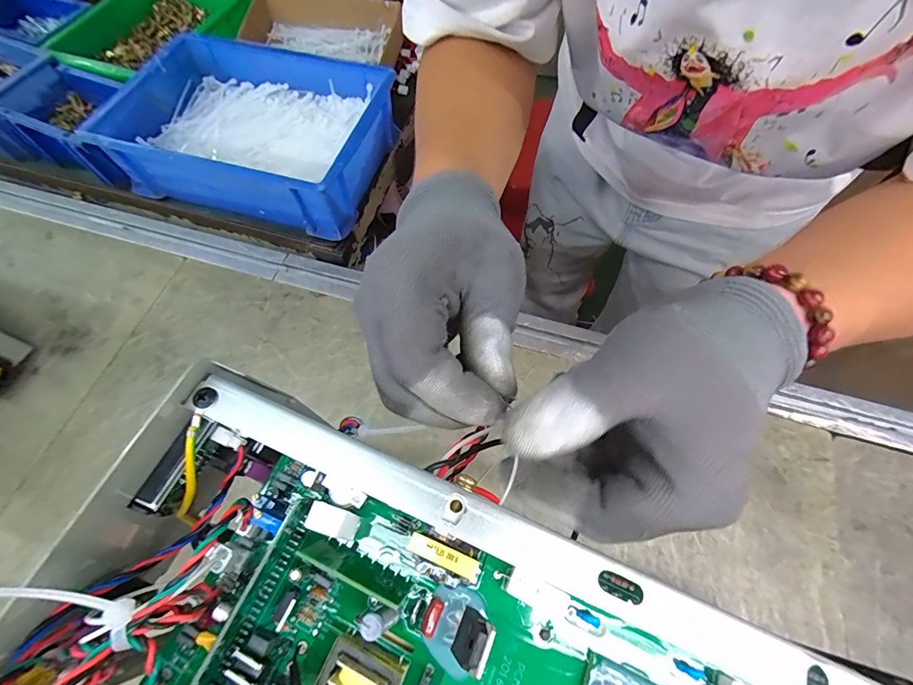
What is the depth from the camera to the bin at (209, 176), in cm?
49.7
